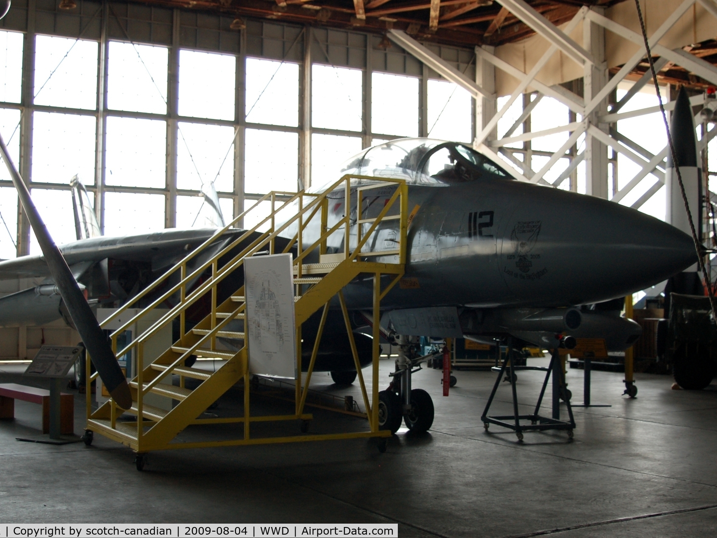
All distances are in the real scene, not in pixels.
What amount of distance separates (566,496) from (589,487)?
0.41 metres

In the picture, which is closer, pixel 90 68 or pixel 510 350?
pixel 510 350

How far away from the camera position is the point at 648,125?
86.0 feet

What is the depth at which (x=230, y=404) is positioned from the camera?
33.6 ft

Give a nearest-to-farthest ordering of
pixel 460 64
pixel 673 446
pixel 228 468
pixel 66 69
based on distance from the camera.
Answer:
pixel 228 468 < pixel 673 446 < pixel 66 69 < pixel 460 64

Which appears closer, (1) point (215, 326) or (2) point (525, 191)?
(2) point (525, 191)

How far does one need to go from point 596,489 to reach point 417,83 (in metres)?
19.5

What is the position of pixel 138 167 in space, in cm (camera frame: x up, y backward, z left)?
(280, -1977, 609)

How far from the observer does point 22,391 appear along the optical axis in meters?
7.84

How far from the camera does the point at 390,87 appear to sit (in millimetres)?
22682

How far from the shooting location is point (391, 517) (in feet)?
14.3

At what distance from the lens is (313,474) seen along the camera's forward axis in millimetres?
5572

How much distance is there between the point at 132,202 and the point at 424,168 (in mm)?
14307

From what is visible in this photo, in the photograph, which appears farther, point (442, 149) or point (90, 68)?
point (90, 68)

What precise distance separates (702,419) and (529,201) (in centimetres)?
496

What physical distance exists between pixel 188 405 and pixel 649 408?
23.1 feet

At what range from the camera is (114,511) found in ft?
14.4

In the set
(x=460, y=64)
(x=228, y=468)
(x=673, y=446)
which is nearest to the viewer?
(x=228, y=468)

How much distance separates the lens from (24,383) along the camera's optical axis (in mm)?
12931

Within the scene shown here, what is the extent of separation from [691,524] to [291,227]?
6077 mm

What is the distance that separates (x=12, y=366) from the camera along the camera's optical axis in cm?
1686

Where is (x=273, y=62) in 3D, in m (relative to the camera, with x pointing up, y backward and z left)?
(6.16, -21.28, 2.53)

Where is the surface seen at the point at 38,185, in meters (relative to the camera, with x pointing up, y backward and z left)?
(2.19, -18.86, 8.45)
